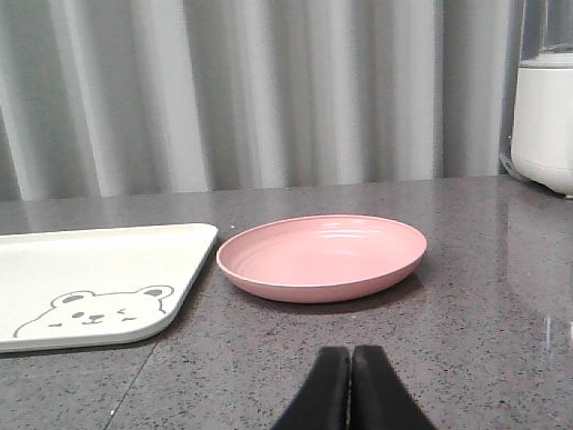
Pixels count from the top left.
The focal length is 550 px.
Still short of the round pink plate after the jaws advance 93cm straight ahead? Write 1 for yes and 0 for no.
0
Should the jaws be shifted right to match up with the round pink plate? Write 1 for yes and 0 for no.
0
